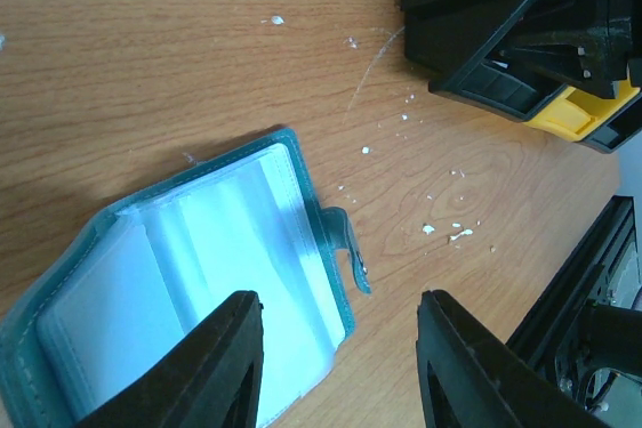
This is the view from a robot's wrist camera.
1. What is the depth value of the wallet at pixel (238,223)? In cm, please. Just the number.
15.8
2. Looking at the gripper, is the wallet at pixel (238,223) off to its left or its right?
left
